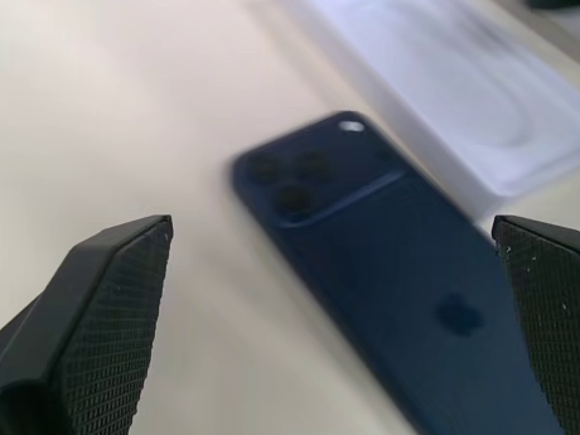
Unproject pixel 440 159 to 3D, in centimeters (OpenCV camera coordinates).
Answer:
(6.9, -2.7, 22.7)

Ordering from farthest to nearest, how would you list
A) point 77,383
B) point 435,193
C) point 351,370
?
point 435,193 → point 351,370 → point 77,383

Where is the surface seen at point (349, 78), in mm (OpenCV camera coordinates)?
(30, -71, 250)

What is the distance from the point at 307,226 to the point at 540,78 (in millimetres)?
174

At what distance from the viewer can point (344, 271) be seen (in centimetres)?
18.0

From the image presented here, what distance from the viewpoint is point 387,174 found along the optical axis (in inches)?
8.31

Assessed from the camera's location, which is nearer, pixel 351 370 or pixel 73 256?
pixel 73 256

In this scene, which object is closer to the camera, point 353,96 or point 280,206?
point 280,206

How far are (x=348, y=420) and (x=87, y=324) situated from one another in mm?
115

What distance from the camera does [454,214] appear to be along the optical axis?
205 mm

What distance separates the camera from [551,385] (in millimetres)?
83

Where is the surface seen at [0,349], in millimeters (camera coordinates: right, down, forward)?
(-35, 16, 60)

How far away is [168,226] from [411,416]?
0.339 feet

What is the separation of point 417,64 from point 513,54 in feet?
0.21

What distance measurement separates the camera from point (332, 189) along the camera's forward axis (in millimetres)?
201

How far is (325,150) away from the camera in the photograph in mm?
212

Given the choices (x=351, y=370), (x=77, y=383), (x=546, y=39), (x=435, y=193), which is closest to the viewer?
(x=77, y=383)

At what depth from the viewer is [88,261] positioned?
73 millimetres

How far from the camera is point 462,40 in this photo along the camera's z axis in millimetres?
279

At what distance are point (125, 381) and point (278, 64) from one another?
200 mm

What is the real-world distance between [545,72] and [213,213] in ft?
0.66

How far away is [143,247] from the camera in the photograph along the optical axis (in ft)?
0.29

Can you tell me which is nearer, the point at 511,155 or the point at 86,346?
the point at 86,346
